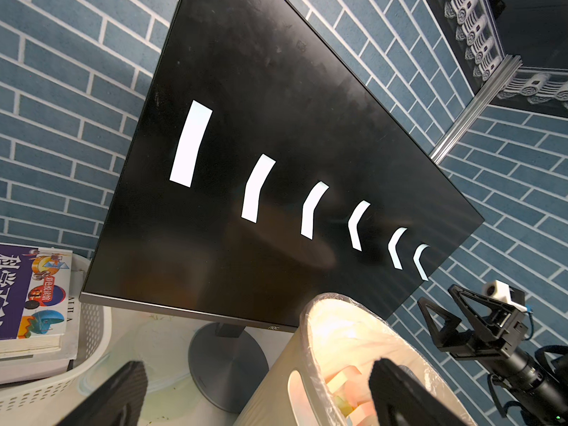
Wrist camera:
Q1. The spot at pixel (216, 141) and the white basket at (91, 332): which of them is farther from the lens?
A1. The white basket at (91, 332), I'd say.

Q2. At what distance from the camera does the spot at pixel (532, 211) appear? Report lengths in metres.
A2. About 0.683 metres from the camera.

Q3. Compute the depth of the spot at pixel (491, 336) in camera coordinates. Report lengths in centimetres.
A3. Its depth is about 35.8 centimetres.

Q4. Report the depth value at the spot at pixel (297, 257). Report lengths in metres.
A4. About 0.375 metres.

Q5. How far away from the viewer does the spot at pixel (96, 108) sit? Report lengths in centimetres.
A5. The camera is 42.0 centimetres from the spot at pixel (96, 108).

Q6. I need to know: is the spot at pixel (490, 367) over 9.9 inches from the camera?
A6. yes

